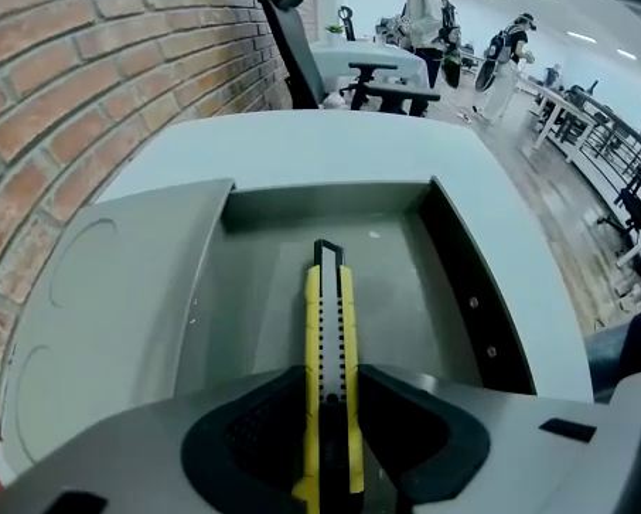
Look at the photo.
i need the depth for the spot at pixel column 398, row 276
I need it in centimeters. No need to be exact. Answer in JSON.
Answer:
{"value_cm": 15}
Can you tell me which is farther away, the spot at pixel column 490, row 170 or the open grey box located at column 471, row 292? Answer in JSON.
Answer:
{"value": "spot at pixel column 490, row 170"}
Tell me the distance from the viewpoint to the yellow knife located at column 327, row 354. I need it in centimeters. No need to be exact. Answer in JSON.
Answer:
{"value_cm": 10}
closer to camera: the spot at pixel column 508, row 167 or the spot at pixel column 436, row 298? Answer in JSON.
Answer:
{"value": "spot at pixel column 436, row 298"}
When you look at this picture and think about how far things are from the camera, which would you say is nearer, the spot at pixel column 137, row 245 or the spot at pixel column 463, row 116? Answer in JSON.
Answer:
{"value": "spot at pixel column 137, row 245"}
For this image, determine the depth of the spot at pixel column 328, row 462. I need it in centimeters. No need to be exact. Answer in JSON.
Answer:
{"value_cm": 7}
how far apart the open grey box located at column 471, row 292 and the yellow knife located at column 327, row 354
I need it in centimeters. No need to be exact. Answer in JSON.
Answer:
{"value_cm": 10}
